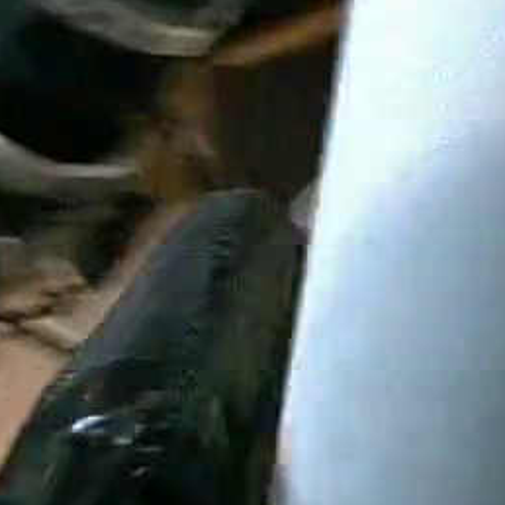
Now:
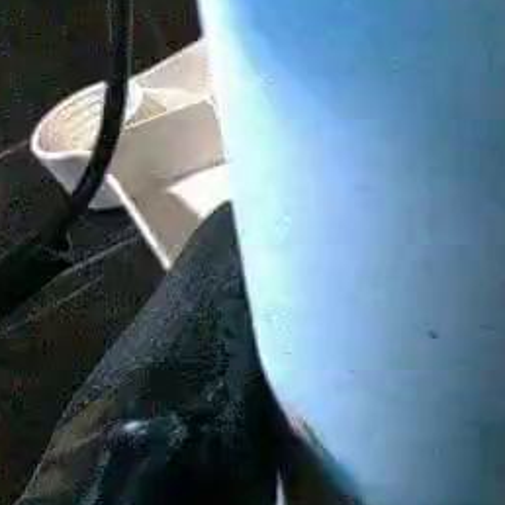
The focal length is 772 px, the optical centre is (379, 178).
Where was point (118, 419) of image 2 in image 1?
on the gripper
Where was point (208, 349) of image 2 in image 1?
on the gripper
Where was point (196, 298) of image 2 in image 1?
on the gripper
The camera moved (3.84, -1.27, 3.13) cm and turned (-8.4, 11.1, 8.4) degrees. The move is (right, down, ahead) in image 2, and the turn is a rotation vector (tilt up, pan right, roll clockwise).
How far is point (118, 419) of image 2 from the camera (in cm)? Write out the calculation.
Same point in image 1: it moves with the camera, so can't triangulate
Depth by eye ≈ 6.3 cm
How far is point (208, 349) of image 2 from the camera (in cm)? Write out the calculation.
Same point in image 1: it moves with the camera, so can't triangulate
Depth by eye ≈ 7.2 cm
